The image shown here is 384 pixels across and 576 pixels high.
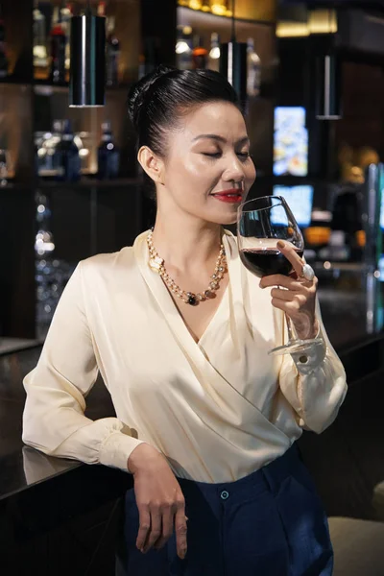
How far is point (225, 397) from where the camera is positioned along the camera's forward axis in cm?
175

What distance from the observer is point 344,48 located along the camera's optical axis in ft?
21.9

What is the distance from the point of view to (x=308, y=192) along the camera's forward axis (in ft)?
20.6

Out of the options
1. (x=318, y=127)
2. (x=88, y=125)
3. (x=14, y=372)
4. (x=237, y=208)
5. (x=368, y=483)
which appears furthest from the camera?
(x=318, y=127)

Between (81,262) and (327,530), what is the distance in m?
0.71

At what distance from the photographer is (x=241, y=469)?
1771 mm

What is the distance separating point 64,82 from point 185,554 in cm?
241

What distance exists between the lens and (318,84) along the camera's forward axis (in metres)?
4.34

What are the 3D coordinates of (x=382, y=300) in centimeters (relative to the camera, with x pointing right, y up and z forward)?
(87, -6, 443)

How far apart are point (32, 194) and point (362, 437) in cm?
146

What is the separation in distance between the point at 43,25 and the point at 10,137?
903 mm

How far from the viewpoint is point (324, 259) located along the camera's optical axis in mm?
5934

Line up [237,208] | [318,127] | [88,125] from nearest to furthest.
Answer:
1. [237,208]
2. [88,125]
3. [318,127]

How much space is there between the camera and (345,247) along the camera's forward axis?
6.01m

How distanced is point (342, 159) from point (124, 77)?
275 cm

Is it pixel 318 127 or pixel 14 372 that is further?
pixel 318 127

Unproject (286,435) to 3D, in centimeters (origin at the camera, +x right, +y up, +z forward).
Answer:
(18, -28, 183)

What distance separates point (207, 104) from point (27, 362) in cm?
119

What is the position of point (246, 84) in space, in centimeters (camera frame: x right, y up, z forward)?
(21, 81, 384)

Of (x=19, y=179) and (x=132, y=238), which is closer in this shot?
(x=19, y=179)

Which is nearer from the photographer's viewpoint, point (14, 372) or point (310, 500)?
point (310, 500)

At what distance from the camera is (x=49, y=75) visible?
3930 millimetres

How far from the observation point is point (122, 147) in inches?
171
